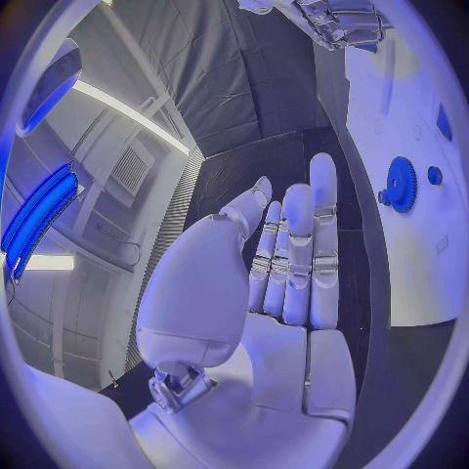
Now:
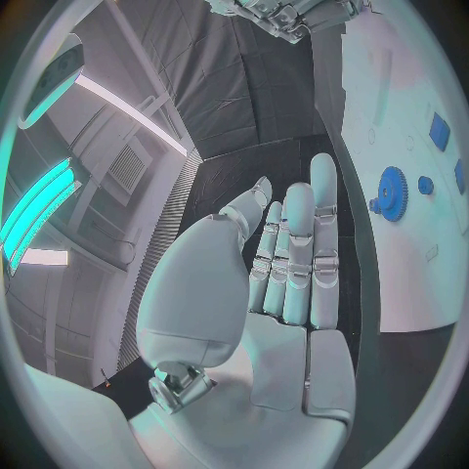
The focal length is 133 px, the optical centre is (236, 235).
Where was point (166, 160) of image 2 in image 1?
[169, 160]
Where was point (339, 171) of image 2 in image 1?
[344, 165]
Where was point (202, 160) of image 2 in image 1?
[205, 158]
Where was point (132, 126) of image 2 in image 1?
[133, 128]
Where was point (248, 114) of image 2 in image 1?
[250, 110]
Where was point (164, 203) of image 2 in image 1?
[168, 203]
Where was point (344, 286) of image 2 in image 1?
[351, 280]
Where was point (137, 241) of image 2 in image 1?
[142, 242]
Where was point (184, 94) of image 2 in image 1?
[184, 93]
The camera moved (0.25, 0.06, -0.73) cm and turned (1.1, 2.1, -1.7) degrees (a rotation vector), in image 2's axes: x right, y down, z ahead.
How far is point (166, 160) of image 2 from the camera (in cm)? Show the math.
Match in image 1: (169, 160)
Lens distortion: too large to triangulate
Estimated depth ≈ 202.5 cm
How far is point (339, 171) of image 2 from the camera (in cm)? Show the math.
Match in image 1: (344, 165)
Lens distortion: too large to triangulate
Estimated depth ≈ 78.1 cm
